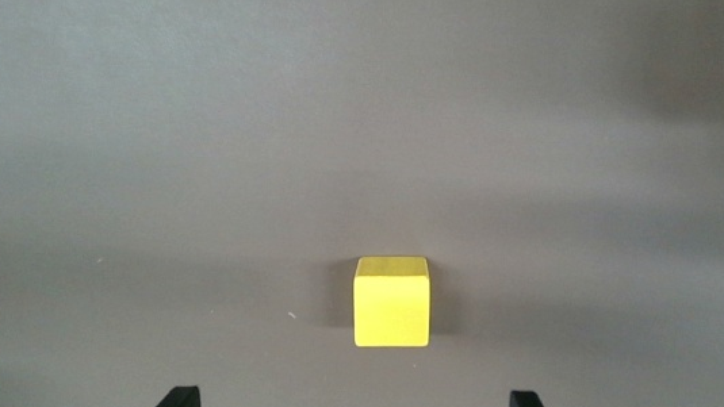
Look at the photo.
Approach-axis distance from fingertips to the yellow block, please. Report lengths in inches. Number only. 7.1
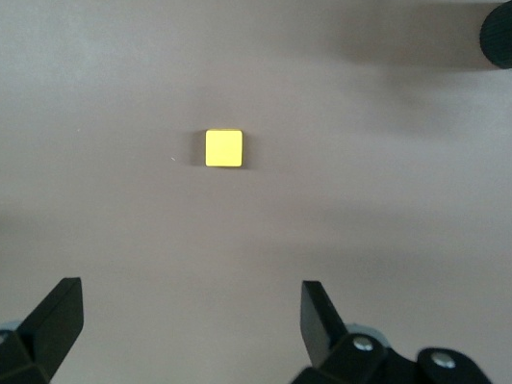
Approach-axis distance from fingertips to the yellow block, please. Report lengths in inches. Number only. 14.1
